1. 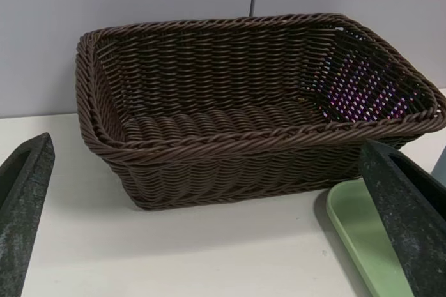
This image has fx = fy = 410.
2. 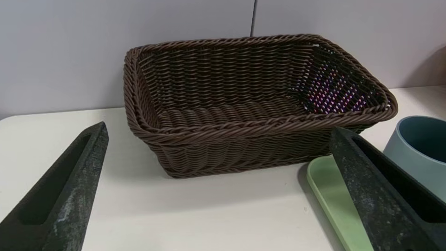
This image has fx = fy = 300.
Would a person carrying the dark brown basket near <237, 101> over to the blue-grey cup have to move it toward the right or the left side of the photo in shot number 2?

right

